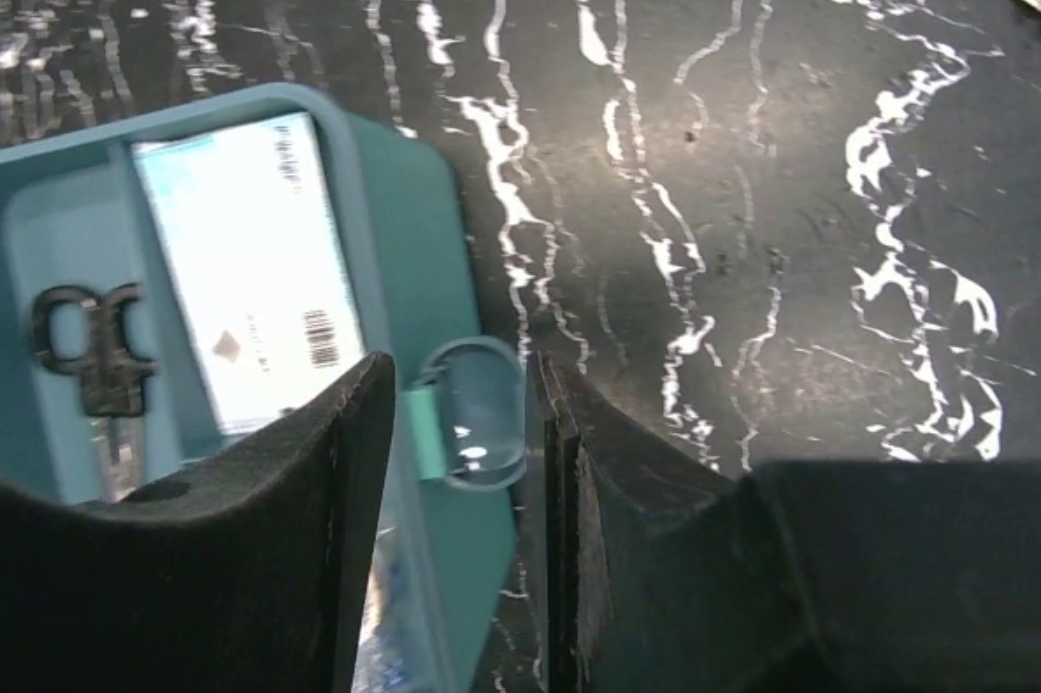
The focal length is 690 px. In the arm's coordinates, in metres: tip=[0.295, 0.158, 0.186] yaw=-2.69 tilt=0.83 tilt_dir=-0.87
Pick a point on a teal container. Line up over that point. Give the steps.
Teal container: at (32, 218)
Where the gripper would land: (565, 293)
Gap right in the picture ≈ -0.176 m
Gap up in the picture ≈ 0.032 m
Picture right, in the arm's axes = (cos(yaw), sin(yaw)) = (cos(-2.69), sin(-2.69)) = (-0.900, -0.436)
Picture up, in the arm's axes = (-sin(yaw), cos(yaw)) = (0.436, -0.900)
Move = gap right × picture right + gap up × picture up = -0.176 × (-0.900, -0.436) + 0.032 × (0.436, -0.900) = (0.172, 0.048) m
New position = tip + move = (0.295, 0.158) + (0.172, 0.048) = (0.467, 0.206) m
Length of the move = √(0.172² + 0.048²) = 0.179 m
Lined up to begin with (within 0.02 m)? 0.179 ≥ 0.02, so no
